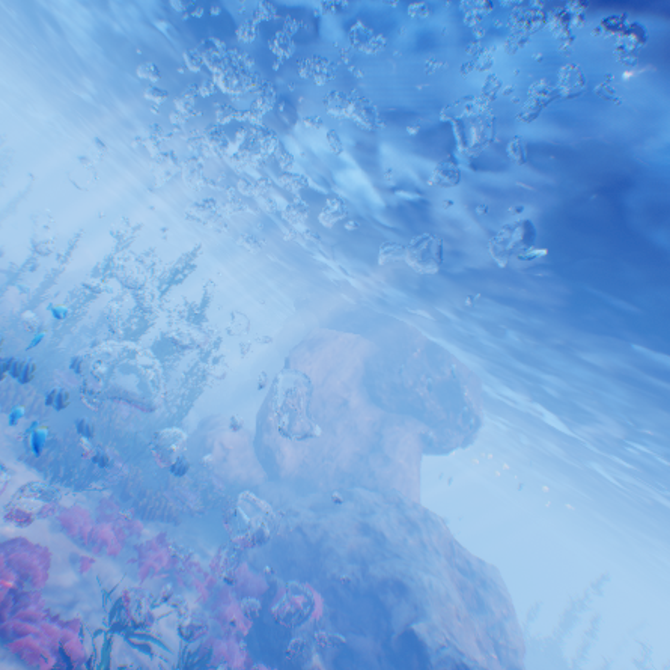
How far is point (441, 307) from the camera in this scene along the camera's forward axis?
2106 centimetres

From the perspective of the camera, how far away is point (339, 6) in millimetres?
9220

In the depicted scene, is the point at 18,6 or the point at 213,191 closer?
the point at 18,6

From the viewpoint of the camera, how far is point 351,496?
19894mm

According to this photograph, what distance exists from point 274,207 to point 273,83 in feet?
32.4

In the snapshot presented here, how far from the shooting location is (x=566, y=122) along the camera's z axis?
28.5 feet

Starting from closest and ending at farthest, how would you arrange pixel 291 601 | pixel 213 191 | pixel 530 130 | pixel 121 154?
pixel 530 130, pixel 291 601, pixel 213 191, pixel 121 154

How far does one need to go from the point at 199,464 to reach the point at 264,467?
297 centimetres

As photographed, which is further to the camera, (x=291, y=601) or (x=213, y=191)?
(x=213, y=191)

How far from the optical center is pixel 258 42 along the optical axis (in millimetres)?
11827

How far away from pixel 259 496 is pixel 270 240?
50.4 feet

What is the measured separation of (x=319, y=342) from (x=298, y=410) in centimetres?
378

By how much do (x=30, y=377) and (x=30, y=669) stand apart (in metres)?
5.28

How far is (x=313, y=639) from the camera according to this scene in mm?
12276

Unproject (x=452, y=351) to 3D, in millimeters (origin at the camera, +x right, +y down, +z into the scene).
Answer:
(5977, 773, 25981)

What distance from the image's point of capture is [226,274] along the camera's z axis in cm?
5771

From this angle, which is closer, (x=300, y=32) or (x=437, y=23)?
(x=437, y=23)

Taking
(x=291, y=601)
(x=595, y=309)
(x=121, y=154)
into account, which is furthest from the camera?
(x=121, y=154)

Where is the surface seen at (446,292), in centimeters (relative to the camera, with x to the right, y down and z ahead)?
(424, -171, 1923)

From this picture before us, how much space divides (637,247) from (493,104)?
170 inches

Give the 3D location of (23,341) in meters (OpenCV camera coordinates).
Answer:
(-13.10, 0.24, 19.05)

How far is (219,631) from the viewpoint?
12.1m

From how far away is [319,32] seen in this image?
33.4ft
